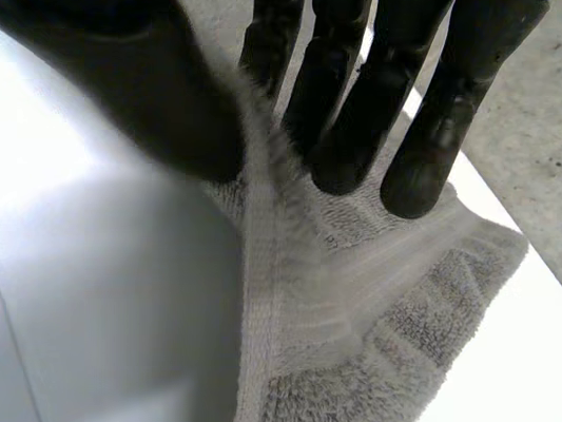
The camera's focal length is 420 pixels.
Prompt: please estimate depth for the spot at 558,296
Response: 47.4 centimetres

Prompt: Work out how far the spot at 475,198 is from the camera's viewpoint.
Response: 49.4 centimetres

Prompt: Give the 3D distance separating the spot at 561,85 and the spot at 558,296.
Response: 24.4 centimetres

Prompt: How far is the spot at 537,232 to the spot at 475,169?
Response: 10.7 centimetres

